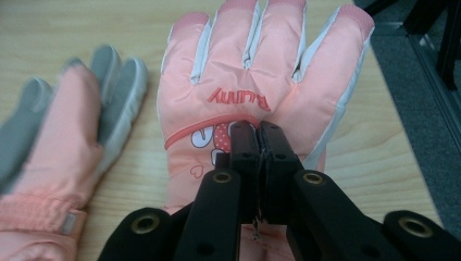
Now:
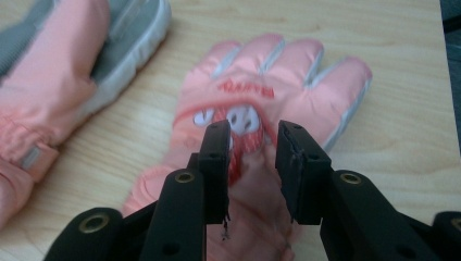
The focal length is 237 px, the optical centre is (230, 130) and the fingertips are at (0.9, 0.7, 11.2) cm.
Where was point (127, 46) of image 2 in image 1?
[119, 106]
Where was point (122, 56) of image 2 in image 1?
[117, 115]
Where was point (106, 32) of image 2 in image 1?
[99, 99]
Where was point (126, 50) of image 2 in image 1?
[120, 110]
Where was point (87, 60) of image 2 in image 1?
[93, 128]
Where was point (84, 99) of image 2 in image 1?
[97, 161]
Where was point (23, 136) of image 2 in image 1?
[58, 207]
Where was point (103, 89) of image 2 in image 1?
[109, 148]
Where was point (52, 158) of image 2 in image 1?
[83, 219]
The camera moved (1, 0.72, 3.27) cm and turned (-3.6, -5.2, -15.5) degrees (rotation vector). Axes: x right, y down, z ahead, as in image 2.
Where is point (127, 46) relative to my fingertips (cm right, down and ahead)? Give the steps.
Match in image 1: (119, 106)
Lens distortion: small
Without the rotation = (119, 106) rotated by (3.6, 5.2, 15.5) degrees = (155, 67)
Shift in x = 155 - 127 = 28 px
Pixels from centre = 155 - 230 = -75 px
Depth = (focal length * move right - pixels from centre * move ahead) / shift = (237 * 1 - (-75) * 3.27) / 28 = (237 - (-245.25)) / 28 = 482.25 / 28 = 17.2 cm
Right of the camera = (x - centre x) * depth / focal length = (127 - 230) * 17.2 / 237 = -7.5 cm
Down from the camera = (y - centre y) * depth / focal length = (46 - 130) * 17.2 / 237 = -6.1 cm
From the fingertips = (right, down, depth) - fingertips = (-7.5, -6.1, 17.2) - (0.9, 0.7, 11.2) = (-8.4, -6.8, 6.0) cm
Would the fingertips close on that exact spot? no
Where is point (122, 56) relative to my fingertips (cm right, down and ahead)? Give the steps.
Match in image 1: (117, 115)
Lens distortion: small
Without the rotation = (117, 115) rotated by (3.6, 5.2, 15.5) degrees = (151, 75)
Shift in x = 151 - 122 = 29 px
Pixels from centre = 151 - 230 = -79 px
Depth = (focal length * move right - pixels from centre * move ahead) / shift = (237 * 1 - (-79) * 3.27) / 29 = (237 - (-258.33)) / 29 = 495.33 / 29 = 17.1 cm
Right of the camera = (x - centre x) * depth / focal length = (122 - 230) * 17.1 / 237 = -7.8 cm
Down from the camera = (y - centre y) * depth / focal length = (56 - 130) * 17.1 / 237 = -5.3 cm
From the fingertips = (right, down, depth) - fingertips = (-7.8, -5.3, 17.1) - (0.9, 0.7, 11.2) = (-8.7, -6.0, 5.9) cm
Would the fingertips close on that exact spot? no
